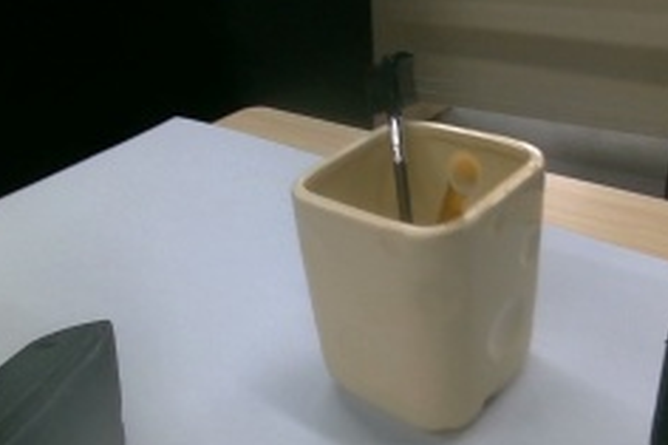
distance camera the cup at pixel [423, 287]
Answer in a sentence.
The camera sees the cup at pixel [423, 287] at a depth of 22.1 centimeters.
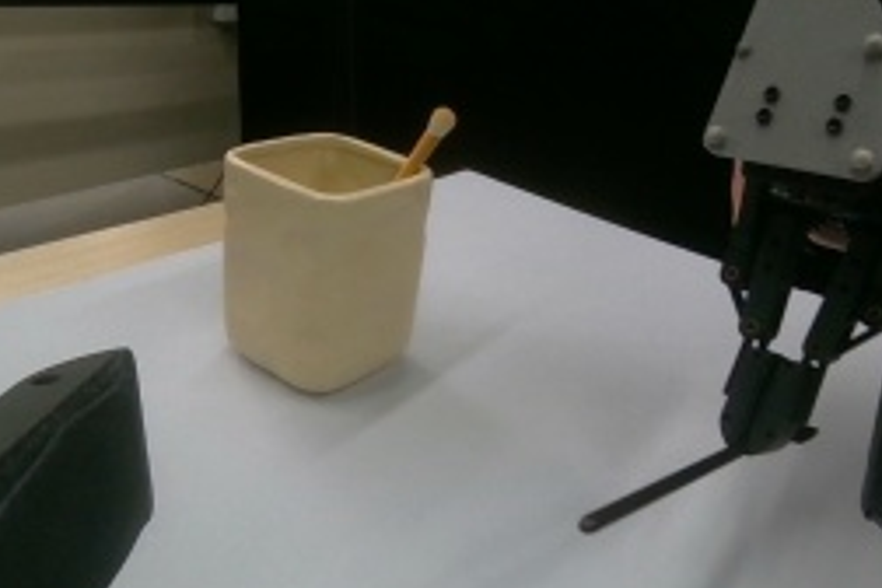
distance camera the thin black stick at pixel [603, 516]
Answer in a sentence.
The camera sees the thin black stick at pixel [603, 516] at a depth of 33.1 centimeters.
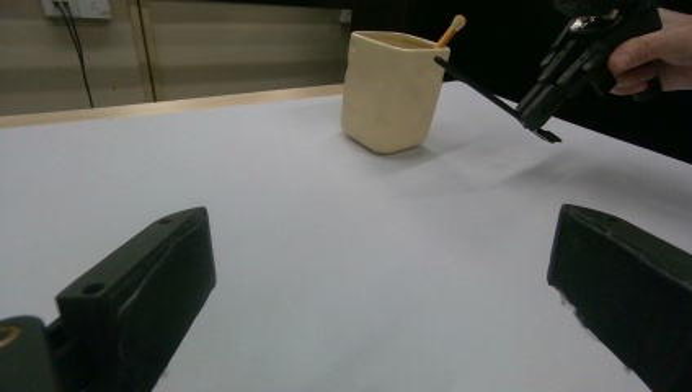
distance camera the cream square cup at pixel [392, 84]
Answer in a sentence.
The camera sees the cream square cup at pixel [392, 84] at a depth of 33.5 centimeters.
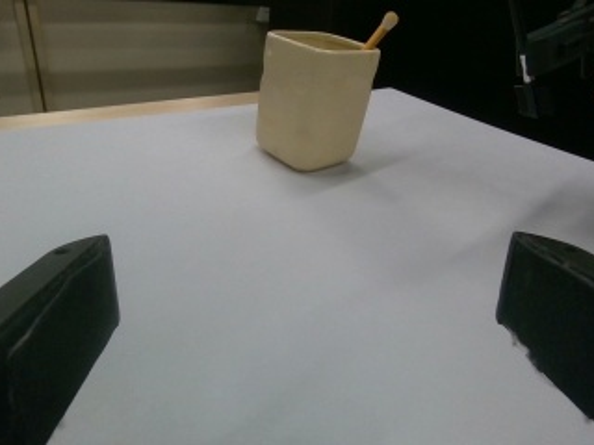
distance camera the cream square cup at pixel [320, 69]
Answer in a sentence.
The camera sees the cream square cup at pixel [320, 69] at a depth of 32.3 centimeters.
